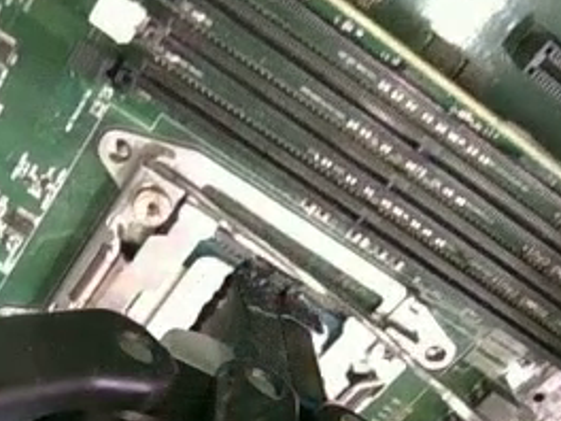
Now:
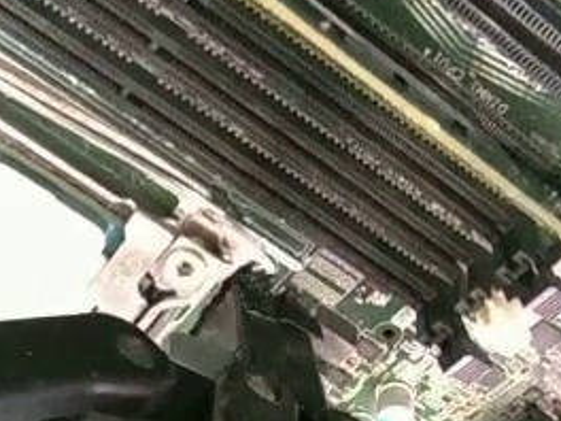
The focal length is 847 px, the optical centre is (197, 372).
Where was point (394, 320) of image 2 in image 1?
[545, 385]
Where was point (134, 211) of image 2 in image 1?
[351, 312]
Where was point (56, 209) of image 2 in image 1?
hidden
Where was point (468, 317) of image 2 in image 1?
out of view
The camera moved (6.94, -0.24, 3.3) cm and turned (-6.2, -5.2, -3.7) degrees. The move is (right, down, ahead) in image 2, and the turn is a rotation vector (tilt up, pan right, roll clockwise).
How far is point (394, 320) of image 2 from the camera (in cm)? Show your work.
Match in image 1: (545, 385)
Lens distortion: small
Corrected for the turn = (545, 385) rotated by (6.2, 5.2, 3.7) degrees = (641, 318)
Disparity in x = 641 - 394 = 247 px
Pixels from centre = 641 - 197 = 444 px
Depth = (focal length · move right - pixels from centre · move ahead) / disparity = (847 · 6.94 - 444 · 3.3) / 247 = (5878.18 - 1465.2) / 247 = 4412.98 / 247 = 17.9 cm
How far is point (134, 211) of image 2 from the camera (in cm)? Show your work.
Match in image 1: (351, 312)
Lens distortion: small
Corrected for the turn = (351, 312) rotated by (6.2, 5.2, 3.7) degrees = (441, 230)
Disparity in x = 441 - 134 = 307 px
Pixels from centre = 441 - 197 = 244 px
Depth = (focal length · move right - pixels from centre · move ahead) / disparity = (847 · 6.94 - 244 · 3.3) / 307 = (5878.18 - 805.2) / 307 = 5072.98 / 307 = 16.5 cm
